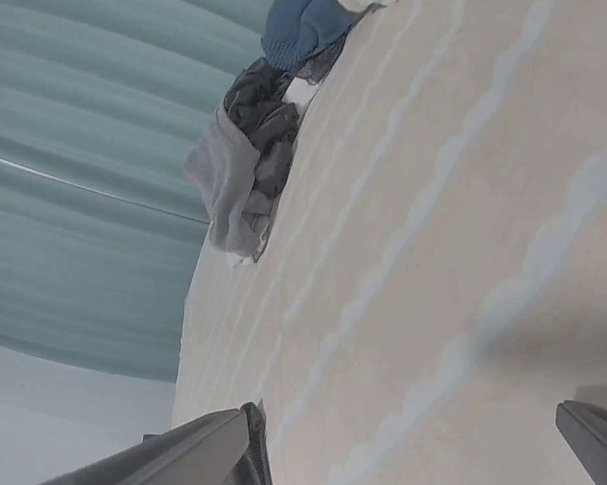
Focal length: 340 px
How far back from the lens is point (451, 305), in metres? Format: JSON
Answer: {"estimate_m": 0.133}
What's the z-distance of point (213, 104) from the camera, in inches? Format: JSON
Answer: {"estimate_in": 60.4}
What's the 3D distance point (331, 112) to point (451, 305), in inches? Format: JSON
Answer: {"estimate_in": 11.3}
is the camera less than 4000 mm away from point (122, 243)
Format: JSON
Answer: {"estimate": true}
